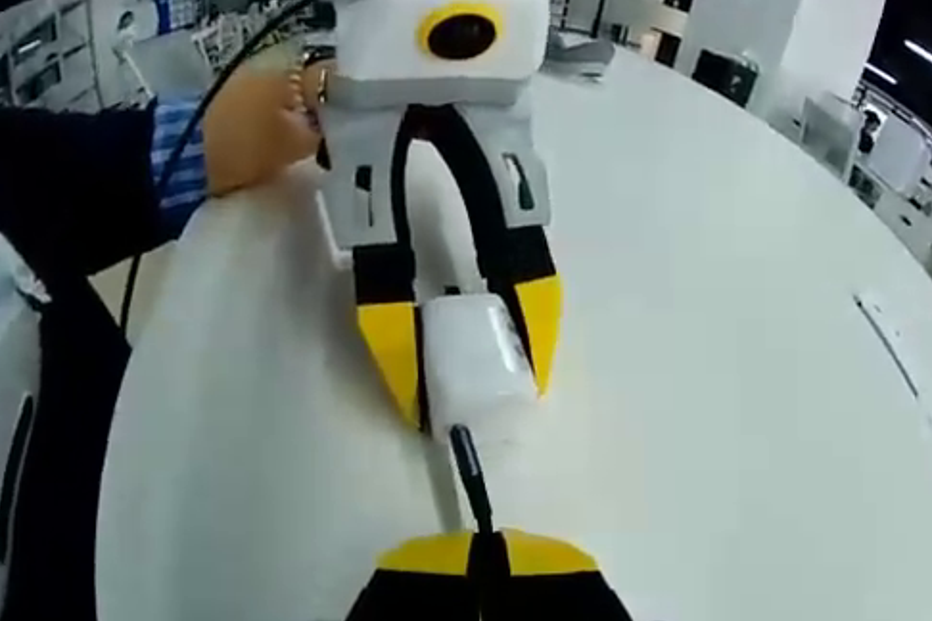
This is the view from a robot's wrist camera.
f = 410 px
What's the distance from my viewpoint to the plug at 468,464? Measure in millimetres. It's about 131mm away.
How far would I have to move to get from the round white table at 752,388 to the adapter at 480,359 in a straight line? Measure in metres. Just about 0.157m.
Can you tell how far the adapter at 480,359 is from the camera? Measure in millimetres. It's roughly 139mm from the lens.
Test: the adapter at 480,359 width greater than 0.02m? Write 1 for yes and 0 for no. 1
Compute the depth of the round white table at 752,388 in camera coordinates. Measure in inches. It's about 7.4in away.
